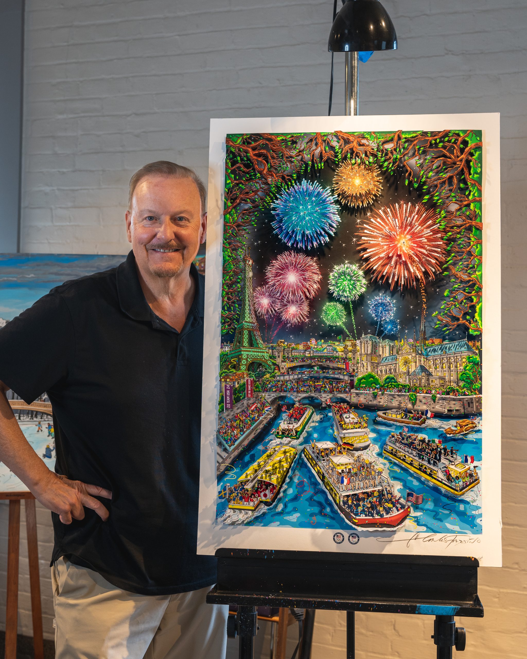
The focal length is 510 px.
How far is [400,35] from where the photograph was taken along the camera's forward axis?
1813 millimetres

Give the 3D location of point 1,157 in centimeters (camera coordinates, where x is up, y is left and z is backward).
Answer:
(71, 108, -211)

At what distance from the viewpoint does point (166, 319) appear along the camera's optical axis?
3.91 ft

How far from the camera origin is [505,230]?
5.73 feet

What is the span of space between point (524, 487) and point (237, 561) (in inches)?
46.5

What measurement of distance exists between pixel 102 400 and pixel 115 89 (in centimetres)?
145

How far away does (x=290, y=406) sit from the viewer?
103cm

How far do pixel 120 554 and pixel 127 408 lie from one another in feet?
1.06

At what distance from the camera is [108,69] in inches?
80.5

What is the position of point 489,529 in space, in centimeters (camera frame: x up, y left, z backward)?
(-38, -43, -97)

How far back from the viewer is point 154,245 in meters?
1.12

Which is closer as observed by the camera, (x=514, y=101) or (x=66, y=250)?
(x=514, y=101)

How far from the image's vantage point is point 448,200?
101cm

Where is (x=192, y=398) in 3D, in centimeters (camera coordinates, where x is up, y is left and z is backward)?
(-16, 16, -115)

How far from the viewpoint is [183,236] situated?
1.13 metres

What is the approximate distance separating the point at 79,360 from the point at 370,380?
25.4 inches

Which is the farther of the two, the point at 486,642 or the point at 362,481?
the point at 486,642

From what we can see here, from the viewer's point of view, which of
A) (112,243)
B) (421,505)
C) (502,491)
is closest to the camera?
(421,505)

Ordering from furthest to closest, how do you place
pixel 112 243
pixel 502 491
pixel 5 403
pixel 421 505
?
1. pixel 112 243
2. pixel 502 491
3. pixel 5 403
4. pixel 421 505

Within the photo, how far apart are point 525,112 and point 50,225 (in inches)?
72.0

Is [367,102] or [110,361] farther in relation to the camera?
[367,102]

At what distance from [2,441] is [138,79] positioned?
5.00 ft

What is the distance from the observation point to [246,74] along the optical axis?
193 cm
